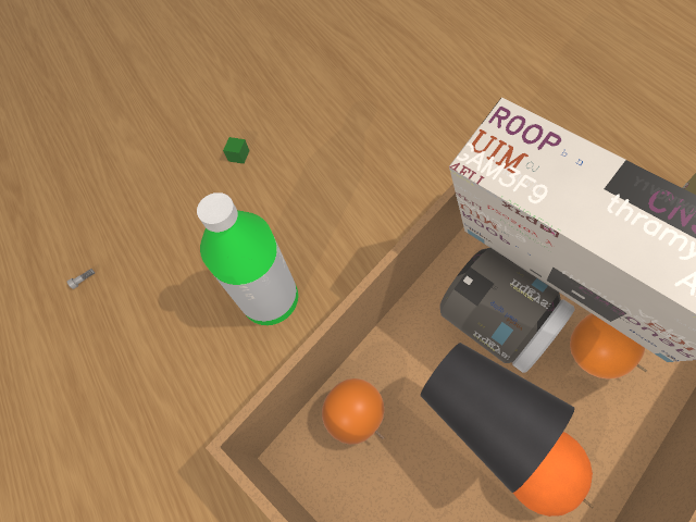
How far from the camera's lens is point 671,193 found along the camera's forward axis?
0.297 m

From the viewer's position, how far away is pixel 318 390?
50.4 cm

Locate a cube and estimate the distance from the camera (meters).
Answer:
(236, 150), 0.634 meters

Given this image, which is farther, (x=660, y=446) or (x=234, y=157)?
(x=234, y=157)

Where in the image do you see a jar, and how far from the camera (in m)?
(505, 309), 0.440 m

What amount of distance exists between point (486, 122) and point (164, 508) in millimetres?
460

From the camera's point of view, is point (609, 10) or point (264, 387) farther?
point (609, 10)

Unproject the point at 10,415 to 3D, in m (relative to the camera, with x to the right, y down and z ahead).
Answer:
(-0.370, 0.170, 0.523)

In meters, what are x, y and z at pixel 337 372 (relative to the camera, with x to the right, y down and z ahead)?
(-0.011, 0.119, 0.511)

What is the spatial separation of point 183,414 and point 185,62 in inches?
21.40

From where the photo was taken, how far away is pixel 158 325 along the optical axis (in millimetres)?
557

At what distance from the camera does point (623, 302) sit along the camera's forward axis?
13.85 inches

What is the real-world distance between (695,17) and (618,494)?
68.5cm

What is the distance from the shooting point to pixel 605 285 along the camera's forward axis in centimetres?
34.5

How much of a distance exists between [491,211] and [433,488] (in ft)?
0.885

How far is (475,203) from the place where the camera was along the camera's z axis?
0.382 m

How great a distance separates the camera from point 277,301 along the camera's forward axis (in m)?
0.502

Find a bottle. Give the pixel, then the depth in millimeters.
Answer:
(246, 260), 419 millimeters

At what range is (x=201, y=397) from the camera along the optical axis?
0.515m

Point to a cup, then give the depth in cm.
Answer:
(496, 413), 34.9 cm

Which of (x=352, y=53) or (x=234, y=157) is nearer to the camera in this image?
(x=234, y=157)
